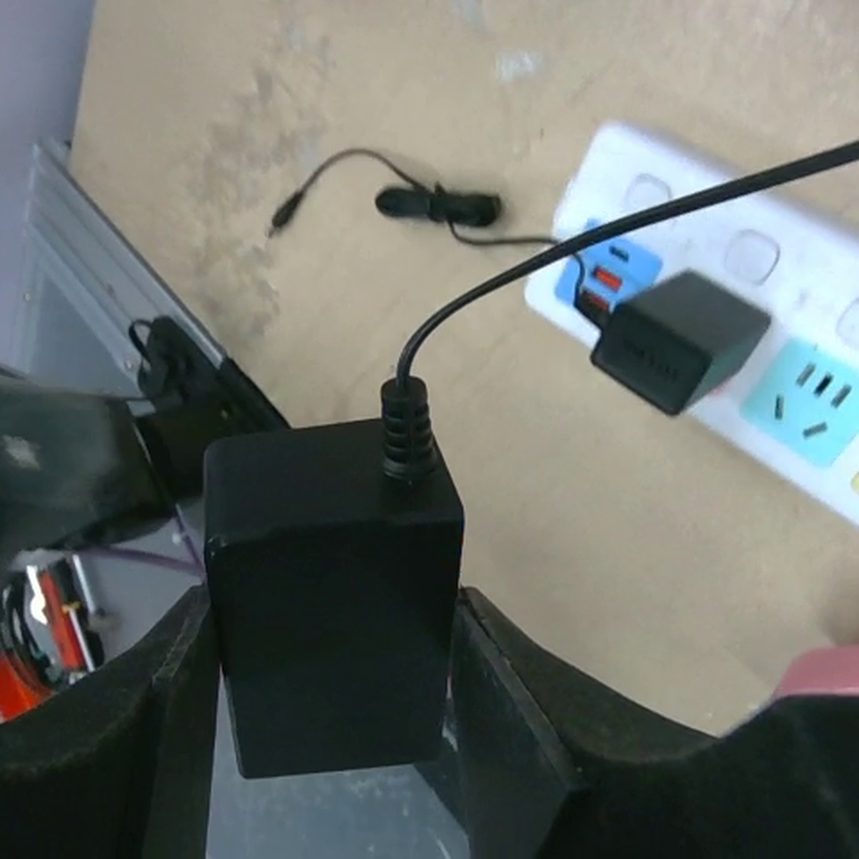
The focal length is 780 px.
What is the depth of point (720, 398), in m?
0.280
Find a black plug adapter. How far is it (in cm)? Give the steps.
Pixel: (339, 582)
Edges: (210, 593), (459, 565)
Span in the image = sqrt((459 - 210)**2 + (593 - 565)**2) = 251 px
Real span ~ 4.3 cm
Depth = focal length * real span / span in the image = 780 * 4.3 / 251 = 13.4 cm
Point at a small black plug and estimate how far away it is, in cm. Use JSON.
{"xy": [679, 340], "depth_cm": 23.5}
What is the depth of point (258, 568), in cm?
13.1
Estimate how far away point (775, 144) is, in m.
0.272
